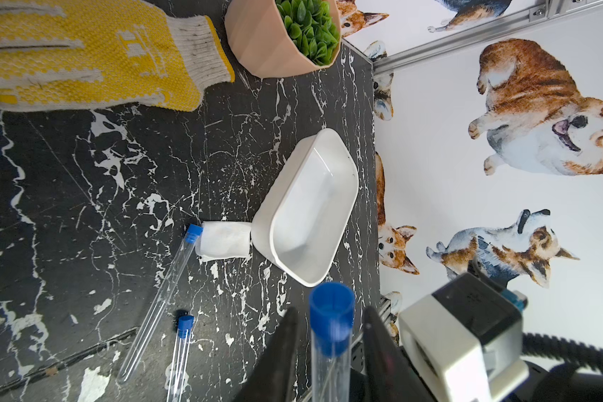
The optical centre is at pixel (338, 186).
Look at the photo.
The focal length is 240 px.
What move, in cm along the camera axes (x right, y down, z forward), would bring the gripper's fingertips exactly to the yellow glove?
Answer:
(-22.1, -16.8, 12.6)
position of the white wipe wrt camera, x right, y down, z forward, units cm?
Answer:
(-14.7, 7.2, 32.1)
